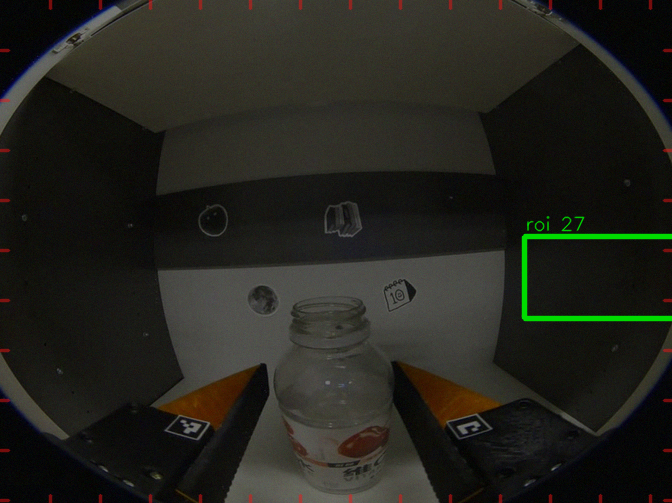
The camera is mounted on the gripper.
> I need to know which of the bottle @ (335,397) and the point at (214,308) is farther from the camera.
The point at (214,308) is the more distant one.
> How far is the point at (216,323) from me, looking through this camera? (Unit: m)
Its depth is about 0.281 meters.
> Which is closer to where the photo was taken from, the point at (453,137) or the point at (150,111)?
The point at (150,111) is closer.
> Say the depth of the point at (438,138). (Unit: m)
About 0.275 meters.
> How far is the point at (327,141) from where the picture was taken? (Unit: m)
It's roughly 0.270 meters from the lens.
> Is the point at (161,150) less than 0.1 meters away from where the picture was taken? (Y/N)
N
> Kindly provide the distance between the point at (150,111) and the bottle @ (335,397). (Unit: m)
About 0.364 meters apart.
